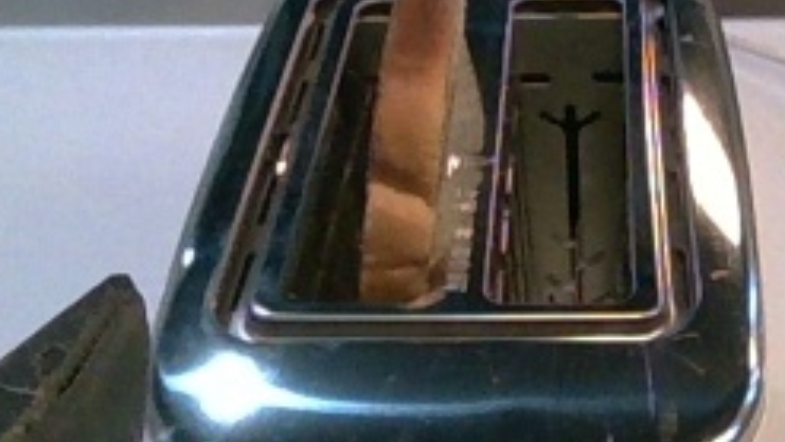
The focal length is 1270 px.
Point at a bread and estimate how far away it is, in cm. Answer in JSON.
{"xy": [405, 252], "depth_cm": 32.5}
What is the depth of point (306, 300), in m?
0.320
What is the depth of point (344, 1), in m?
0.432
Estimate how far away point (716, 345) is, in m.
0.297
